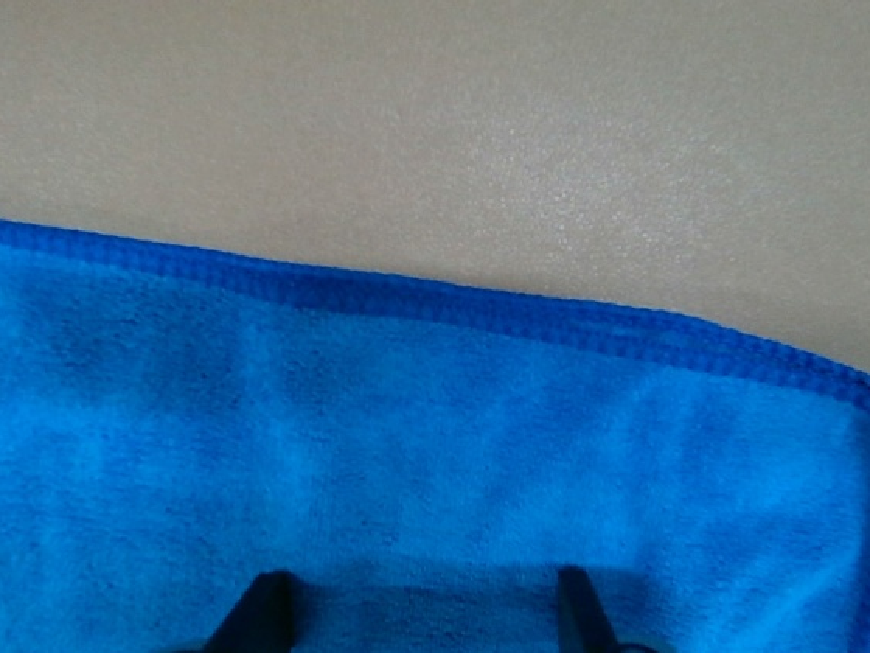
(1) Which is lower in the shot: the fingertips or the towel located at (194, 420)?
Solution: the fingertips
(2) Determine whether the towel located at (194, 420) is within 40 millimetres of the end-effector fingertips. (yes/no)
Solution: no
